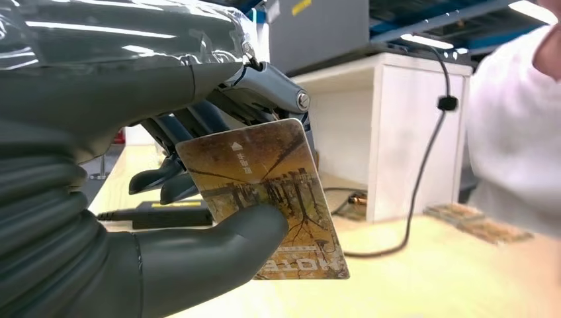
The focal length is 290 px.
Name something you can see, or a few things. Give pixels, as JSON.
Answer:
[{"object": "brown patterned room key card", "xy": [271, 192]}]

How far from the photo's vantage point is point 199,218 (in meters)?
0.409
